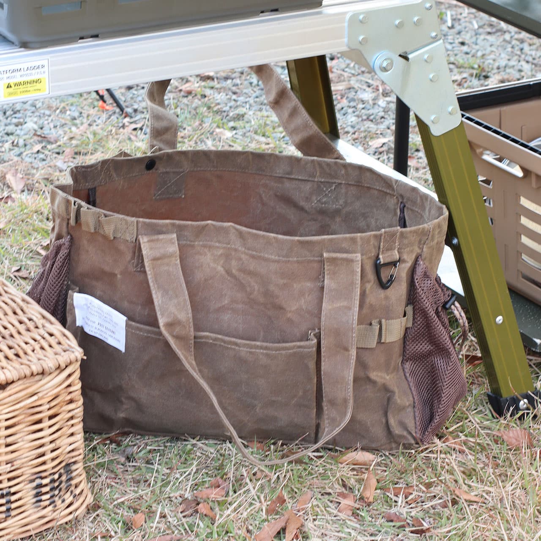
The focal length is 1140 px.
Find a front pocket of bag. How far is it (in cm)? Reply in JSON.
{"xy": [181, 401], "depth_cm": 127.9}
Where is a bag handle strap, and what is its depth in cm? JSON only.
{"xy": [330, 330], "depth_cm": 121.6}
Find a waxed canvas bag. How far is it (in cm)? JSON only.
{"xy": [258, 293], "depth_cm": 122.2}
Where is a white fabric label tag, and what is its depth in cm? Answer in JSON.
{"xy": [100, 320], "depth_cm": 125.9}
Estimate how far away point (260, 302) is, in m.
1.229
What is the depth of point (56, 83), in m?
1.062
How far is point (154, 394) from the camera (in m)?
1.275
